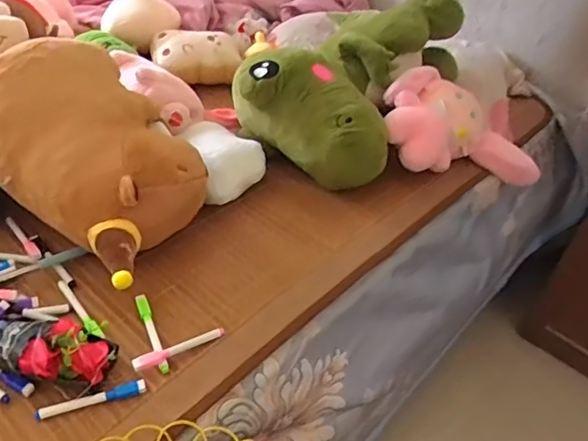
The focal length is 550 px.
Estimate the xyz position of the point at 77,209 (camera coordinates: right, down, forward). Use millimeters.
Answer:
(-265, -13, 663)

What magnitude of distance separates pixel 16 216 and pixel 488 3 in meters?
0.997

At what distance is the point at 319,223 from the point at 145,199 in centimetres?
27.3

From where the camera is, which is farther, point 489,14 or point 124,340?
point 489,14

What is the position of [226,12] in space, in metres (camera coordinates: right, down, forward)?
(-0.158, -0.483, 1.268)

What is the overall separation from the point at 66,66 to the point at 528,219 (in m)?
0.861

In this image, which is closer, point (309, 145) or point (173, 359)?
point (173, 359)

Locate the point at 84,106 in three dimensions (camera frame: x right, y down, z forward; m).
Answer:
(-0.264, -0.144, 0.678)

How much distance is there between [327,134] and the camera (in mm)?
844

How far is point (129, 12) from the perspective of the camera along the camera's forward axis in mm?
1108

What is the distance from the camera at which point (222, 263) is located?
765 millimetres

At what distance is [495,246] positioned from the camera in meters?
1.029

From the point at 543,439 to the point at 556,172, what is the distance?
751 millimetres

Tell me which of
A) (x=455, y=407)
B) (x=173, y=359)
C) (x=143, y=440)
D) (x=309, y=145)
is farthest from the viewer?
(x=455, y=407)

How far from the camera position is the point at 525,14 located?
1.204 metres

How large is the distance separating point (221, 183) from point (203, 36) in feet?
1.469

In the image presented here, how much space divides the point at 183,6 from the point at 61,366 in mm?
891

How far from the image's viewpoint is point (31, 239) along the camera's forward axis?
73.5 cm

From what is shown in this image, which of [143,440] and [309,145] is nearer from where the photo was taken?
[143,440]

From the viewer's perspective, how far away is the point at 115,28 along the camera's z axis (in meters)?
1.122

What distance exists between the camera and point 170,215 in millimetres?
704

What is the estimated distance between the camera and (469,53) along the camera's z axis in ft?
3.940

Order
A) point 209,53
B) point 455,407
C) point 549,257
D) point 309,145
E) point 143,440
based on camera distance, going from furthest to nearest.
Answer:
1. point 455,407
2. point 549,257
3. point 209,53
4. point 309,145
5. point 143,440
